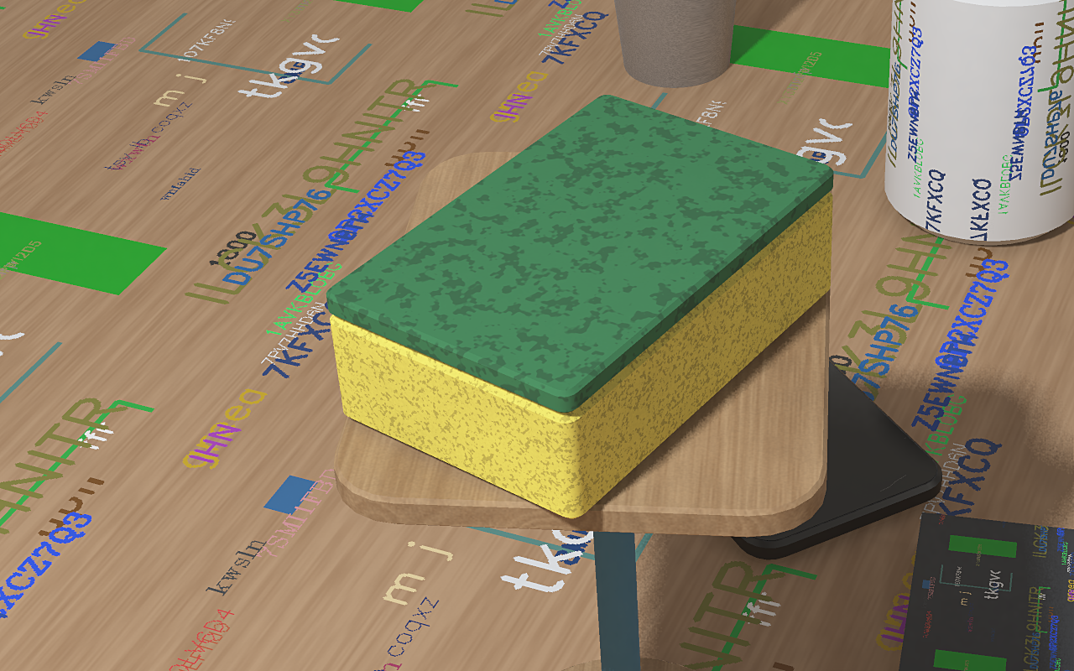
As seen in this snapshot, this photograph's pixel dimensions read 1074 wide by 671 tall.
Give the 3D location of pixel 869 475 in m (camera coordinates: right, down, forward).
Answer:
(0.113, 0.048, 0.702)

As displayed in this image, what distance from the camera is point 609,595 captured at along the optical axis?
56.6 centimetres

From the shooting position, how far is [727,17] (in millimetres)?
931

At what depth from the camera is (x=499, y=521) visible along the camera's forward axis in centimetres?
46.0

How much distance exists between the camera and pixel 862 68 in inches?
37.28

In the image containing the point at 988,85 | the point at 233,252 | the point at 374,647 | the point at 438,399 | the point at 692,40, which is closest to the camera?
the point at 438,399

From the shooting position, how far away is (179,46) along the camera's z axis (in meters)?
1.006

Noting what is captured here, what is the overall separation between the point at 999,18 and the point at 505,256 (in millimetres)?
352

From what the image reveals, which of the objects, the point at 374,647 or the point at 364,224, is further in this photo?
the point at 364,224

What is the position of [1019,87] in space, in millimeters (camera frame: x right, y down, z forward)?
(182, -93, 775)

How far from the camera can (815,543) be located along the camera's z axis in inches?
26.96

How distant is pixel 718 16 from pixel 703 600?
34.5 centimetres

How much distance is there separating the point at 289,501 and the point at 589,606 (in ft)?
0.393

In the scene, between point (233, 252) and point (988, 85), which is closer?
point (988, 85)

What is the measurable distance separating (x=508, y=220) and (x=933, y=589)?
23.6 cm

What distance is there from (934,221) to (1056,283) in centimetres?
5.4

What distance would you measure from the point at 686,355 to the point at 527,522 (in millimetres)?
52

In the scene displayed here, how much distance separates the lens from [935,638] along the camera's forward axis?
0.630 m

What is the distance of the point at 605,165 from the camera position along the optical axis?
0.501 metres

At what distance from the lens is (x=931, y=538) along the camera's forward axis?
2.186 feet

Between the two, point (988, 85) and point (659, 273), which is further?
point (988, 85)

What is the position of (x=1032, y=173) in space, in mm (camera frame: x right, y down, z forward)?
(192, -63, 799)

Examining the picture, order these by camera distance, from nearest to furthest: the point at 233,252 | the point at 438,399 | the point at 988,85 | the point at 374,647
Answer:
the point at 438,399 → the point at 374,647 → the point at 988,85 → the point at 233,252
